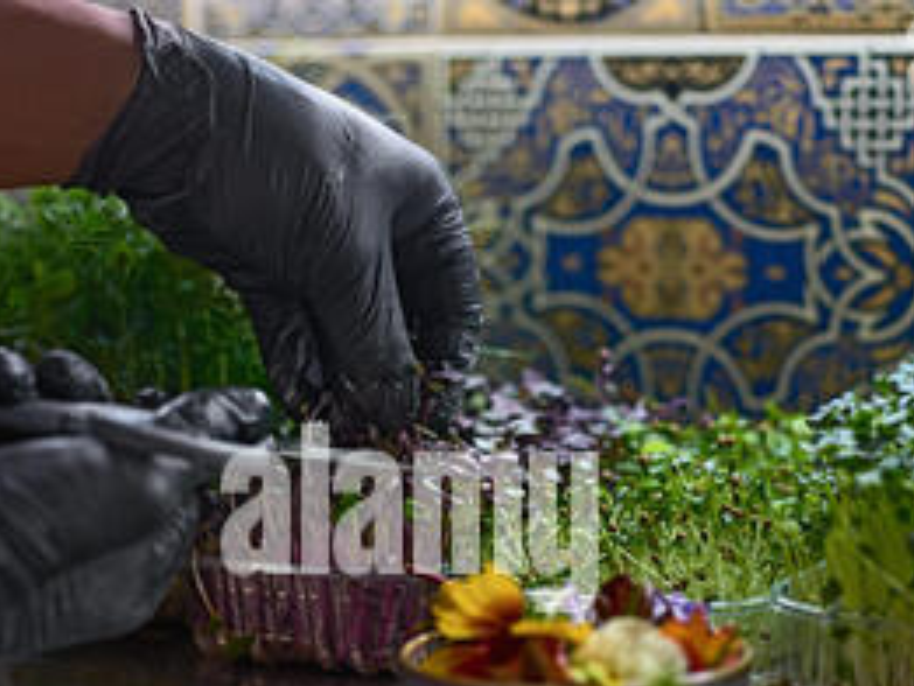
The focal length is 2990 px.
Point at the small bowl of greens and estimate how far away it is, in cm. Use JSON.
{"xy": [565, 670], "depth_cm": 99.5}
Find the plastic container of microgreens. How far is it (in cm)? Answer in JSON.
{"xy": [306, 614], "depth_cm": 117.8}
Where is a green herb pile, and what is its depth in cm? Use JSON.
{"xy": [78, 292], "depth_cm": 133.9}
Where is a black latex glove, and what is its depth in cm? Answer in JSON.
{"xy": [40, 537], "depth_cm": 95.9}
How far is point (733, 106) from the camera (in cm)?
161.2
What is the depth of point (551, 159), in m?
1.66
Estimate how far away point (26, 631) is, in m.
0.96
